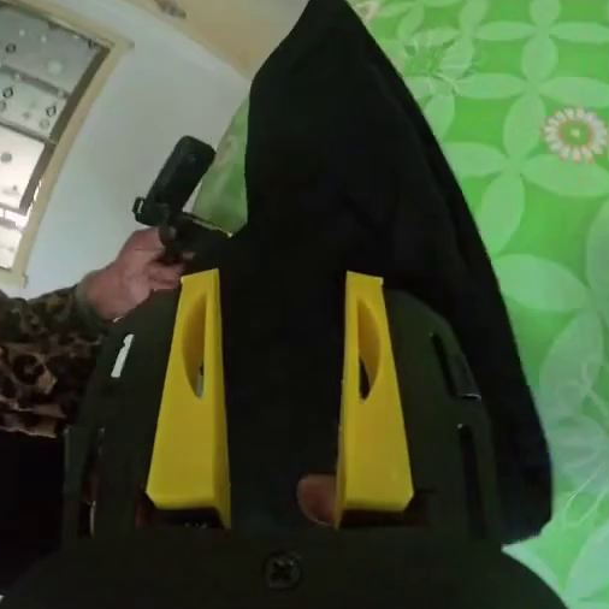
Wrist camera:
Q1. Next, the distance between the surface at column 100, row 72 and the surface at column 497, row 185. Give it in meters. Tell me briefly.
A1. Looks like 2.202m.

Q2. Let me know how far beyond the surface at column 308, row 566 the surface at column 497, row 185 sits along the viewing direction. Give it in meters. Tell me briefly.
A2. Something like 0.168m.

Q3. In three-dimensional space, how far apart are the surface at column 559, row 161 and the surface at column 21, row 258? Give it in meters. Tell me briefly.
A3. 2.075m

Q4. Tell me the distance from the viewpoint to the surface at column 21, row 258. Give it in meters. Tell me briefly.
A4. About 1.394m from the camera.

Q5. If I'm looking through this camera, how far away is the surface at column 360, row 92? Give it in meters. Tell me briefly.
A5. I'd estimate 0.317m.

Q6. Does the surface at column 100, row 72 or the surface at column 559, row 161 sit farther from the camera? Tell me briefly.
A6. Probably the surface at column 100, row 72.

